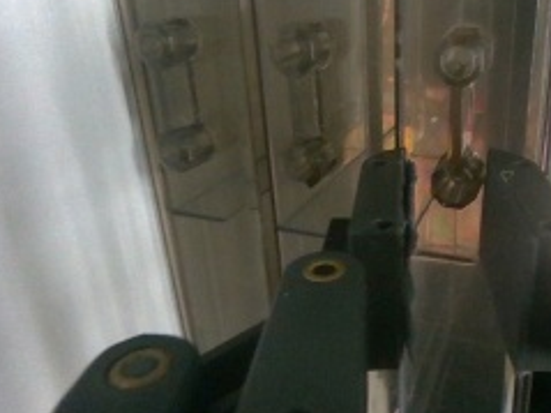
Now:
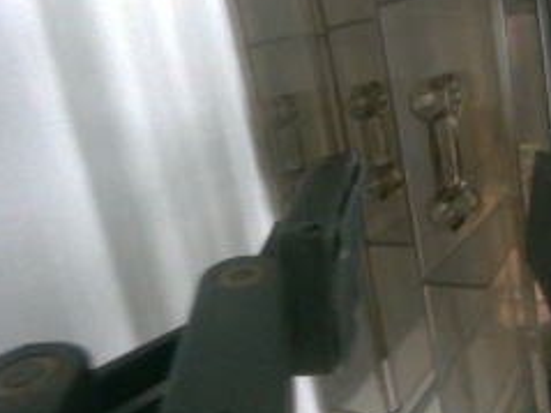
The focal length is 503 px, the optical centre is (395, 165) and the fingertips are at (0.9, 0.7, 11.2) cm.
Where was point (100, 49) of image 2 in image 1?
out of view
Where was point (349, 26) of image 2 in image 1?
out of view
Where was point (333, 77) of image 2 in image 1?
[250, 1]
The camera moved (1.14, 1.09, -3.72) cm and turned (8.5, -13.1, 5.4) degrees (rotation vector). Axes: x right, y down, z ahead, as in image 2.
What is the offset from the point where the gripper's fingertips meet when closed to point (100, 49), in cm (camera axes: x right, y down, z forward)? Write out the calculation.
Same point in image 1: out of view, so can't triangulate
Depth by eye ≈ 13.5 cm
Right of the camera = (x - centre x) * depth / focal length = (100 - 395) * 13.5 / 503 = -7.9 cm
Down from the camera = (y - centre y) * depth / focal length = (49 - 165) * 13.5 / 503 = -3.1 cm
Offset = (right, down, depth) - fingertips = (-7.9, -3.1, 13.5) - (0.9, 0.7, 11.2) = (-8.8, -3.8, 2.3) cm
Is that point where the fingertips would close? no
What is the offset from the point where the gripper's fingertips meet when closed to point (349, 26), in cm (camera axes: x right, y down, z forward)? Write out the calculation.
Same point in image 1: out of view, so can't triangulate
Depth by eye ≈ 14.3 cm
Right of the camera = (x - centre x) * depth / focal length = (349 - 395) * 14.3 / 503 = -1.3 cm
Down from the camera = (y - centre y) * depth / focal length = (26 - 165) * 14.3 / 503 = -4.0 cm
Offset = (right, down, depth) - fingertips = (-1.3, -4.0, 14.3) - (0.9, 0.7, 11.2) = (-2.2, -4.7, 3.1) cm
Is that point where the fingertips would close? no
